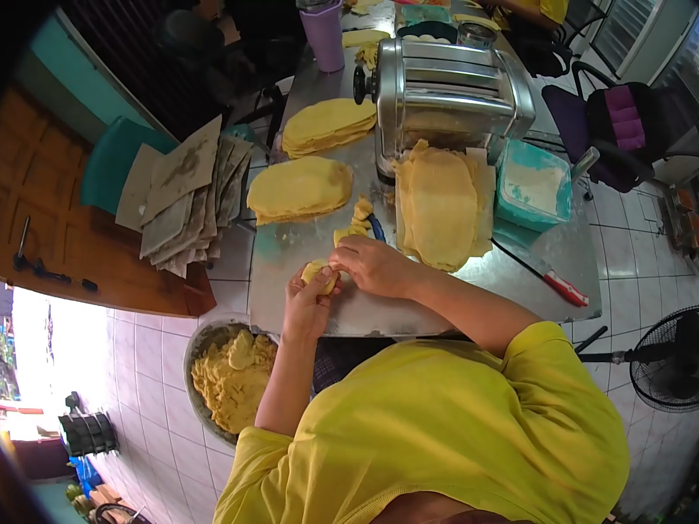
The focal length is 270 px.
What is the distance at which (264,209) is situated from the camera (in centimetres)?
48.4

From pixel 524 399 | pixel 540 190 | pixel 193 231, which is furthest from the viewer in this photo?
pixel 193 231

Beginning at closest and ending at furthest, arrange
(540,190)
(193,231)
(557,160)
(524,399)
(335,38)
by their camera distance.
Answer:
(524,399)
(557,160)
(540,190)
(335,38)
(193,231)

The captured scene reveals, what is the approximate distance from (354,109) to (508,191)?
35.0 cm

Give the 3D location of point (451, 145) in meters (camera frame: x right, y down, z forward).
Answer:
(0.179, -0.210, 0.424)

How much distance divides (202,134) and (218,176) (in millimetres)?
205

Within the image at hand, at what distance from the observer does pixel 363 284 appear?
35.2cm

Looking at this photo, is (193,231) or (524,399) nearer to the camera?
(524,399)

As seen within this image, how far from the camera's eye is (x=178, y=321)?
127.0 centimetres

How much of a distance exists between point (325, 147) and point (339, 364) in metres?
0.443

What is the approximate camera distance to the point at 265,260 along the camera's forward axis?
492 millimetres

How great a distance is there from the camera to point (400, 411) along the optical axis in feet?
0.715

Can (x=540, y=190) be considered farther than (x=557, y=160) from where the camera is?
Yes

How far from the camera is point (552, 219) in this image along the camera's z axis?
35.1cm

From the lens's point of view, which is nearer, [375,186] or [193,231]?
[375,186]

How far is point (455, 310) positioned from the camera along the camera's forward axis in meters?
0.330

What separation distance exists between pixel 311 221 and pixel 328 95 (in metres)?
0.382

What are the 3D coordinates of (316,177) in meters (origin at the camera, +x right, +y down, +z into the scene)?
(-0.062, -0.150, 0.462)

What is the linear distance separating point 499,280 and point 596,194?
131.4cm

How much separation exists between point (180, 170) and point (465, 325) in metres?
0.885

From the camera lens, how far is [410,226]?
429 millimetres

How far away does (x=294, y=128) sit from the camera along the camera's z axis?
1.659ft

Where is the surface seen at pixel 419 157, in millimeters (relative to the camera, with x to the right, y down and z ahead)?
(112, -173, 408)
